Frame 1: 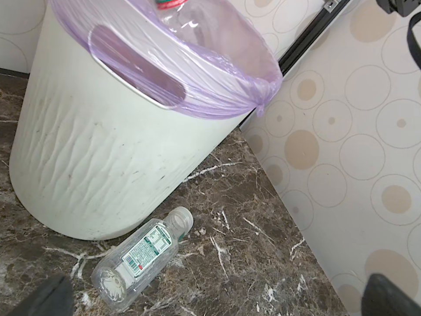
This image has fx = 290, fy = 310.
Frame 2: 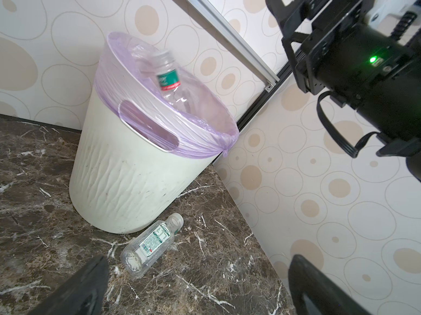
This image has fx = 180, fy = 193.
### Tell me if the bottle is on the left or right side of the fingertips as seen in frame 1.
Left.

